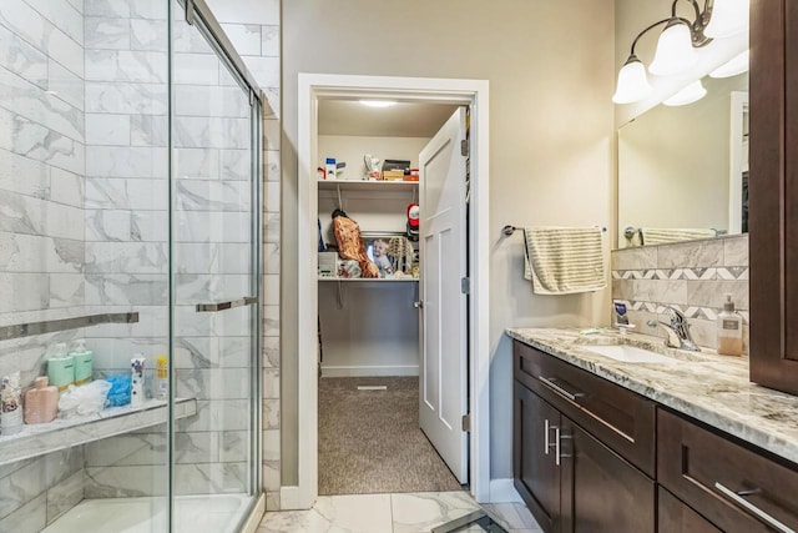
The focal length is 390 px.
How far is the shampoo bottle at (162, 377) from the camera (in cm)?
157.5
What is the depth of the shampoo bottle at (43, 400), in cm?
153.4
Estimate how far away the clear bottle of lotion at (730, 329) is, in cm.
138.4
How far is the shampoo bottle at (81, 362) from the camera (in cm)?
167.6
